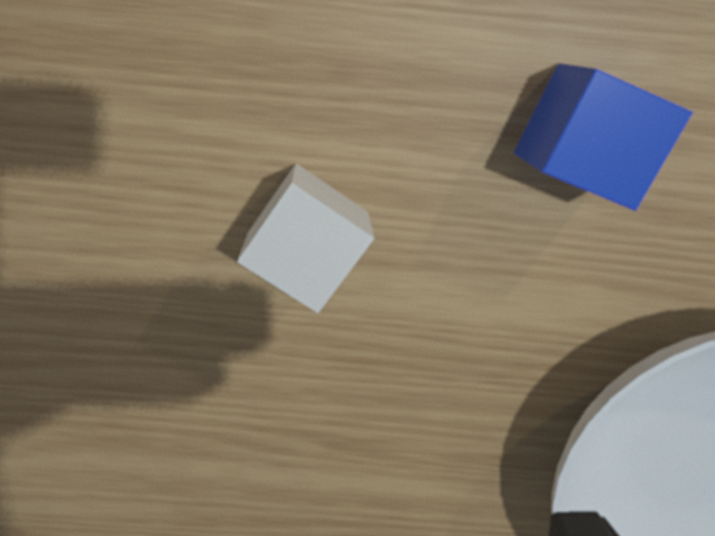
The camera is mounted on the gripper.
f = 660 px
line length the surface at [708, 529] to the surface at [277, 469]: 9.7 inches
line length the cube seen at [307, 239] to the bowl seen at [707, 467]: 10.4 inches
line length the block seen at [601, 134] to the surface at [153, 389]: 9.9 inches
